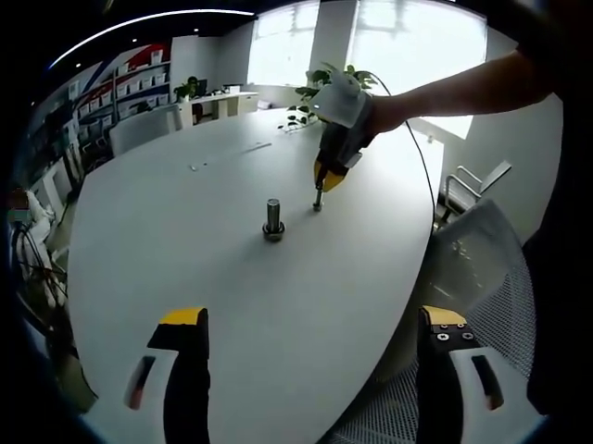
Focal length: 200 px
larger camera distance pixel column 399, row 107 or pixel column 149, row 138	Pixel column 149, row 138.
pixel column 390, row 224 or pixel column 260, row 388 farther away	Pixel column 390, row 224.
shallower of pixel column 206, row 191 and pixel column 191, row 264	Pixel column 191, row 264.
pixel column 383, row 222 depth from viewpoint	379mm.
Euclidean pixel column 149, row 138–pixel column 390, row 224	1192mm.
